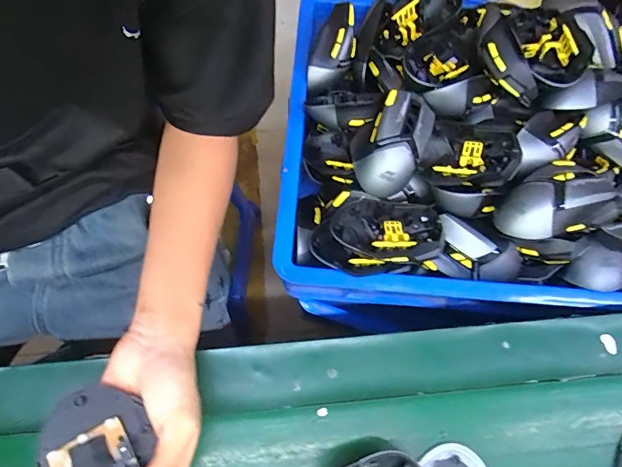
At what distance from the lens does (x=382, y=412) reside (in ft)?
1.128

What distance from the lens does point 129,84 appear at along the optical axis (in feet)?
1.071

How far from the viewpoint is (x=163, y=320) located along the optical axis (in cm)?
31.9

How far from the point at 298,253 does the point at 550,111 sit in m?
0.321

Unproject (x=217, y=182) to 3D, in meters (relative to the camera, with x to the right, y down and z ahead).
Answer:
(-0.087, -0.047, 0.386)

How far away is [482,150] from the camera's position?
462 millimetres

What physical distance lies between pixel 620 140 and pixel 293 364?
44.8cm

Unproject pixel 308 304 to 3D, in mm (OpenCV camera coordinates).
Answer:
(-4, 96, 563)

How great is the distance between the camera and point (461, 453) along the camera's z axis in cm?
32.7

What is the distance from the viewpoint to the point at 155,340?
12.21 inches

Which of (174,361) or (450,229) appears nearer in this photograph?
(174,361)

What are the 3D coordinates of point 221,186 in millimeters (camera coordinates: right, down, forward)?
(-84, -43, 387)

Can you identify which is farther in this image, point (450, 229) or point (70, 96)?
point (450, 229)

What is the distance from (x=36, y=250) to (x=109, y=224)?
0.221 ft

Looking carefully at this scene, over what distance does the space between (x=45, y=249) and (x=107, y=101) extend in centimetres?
16.2

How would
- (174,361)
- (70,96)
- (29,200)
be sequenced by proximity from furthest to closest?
(29,200), (70,96), (174,361)

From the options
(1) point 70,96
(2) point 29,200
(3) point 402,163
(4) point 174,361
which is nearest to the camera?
(4) point 174,361

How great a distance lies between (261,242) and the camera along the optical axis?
3.734 feet

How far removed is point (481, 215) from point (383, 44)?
0.244m

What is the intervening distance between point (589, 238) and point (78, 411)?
0.496 meters

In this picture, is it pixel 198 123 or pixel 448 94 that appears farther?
pixel 448 94

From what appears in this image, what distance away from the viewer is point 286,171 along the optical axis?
0.470 metres

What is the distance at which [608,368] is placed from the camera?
0.362 metres
